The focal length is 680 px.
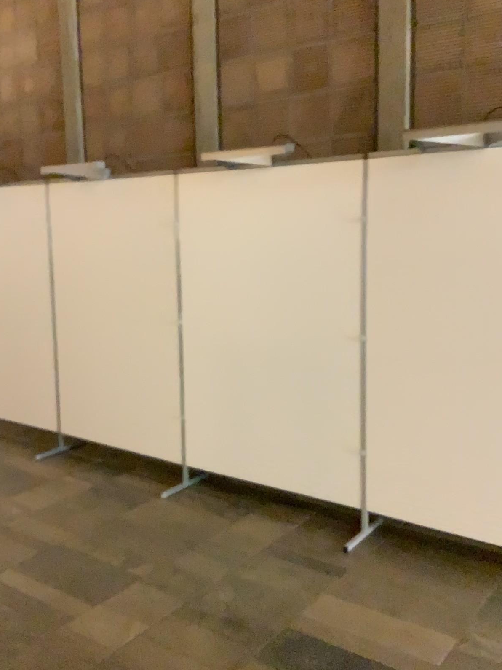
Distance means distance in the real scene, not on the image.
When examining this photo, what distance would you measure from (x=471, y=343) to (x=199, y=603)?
5.44 feet

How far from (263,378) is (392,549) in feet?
3.65

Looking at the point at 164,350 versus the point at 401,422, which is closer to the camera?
the point at 401,422

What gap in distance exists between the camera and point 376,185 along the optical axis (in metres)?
3.30

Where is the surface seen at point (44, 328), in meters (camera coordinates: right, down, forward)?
(-1.50, -0.05, 4.94)

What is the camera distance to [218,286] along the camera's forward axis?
155 inches

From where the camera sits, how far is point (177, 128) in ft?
14.1

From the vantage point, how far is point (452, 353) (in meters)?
3.18

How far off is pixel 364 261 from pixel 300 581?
154 centimetres

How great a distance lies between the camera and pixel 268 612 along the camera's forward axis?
2902 millimetres

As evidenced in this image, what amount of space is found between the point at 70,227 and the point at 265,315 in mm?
1700

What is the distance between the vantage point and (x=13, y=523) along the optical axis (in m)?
3.74

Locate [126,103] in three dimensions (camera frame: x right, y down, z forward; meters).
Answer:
(-0.83, -1.55, 4.49)

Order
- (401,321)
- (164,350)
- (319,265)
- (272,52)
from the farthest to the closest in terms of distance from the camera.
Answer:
1. (164,350)
2. (272,52)
3. (319,265)
4. (401,321)

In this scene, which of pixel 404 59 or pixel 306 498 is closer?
pixel 404 59

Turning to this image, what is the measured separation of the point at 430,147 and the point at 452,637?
212cm

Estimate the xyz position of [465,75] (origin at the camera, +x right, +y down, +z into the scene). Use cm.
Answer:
(102, -123, 319)

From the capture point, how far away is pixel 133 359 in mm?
4447

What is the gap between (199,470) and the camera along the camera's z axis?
428 cm

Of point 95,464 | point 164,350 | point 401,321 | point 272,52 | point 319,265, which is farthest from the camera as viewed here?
point 95,464

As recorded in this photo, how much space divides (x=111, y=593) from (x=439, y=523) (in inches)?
61.9

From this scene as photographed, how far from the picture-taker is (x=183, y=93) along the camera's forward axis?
422 cm

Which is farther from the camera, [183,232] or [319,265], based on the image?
[183,232]
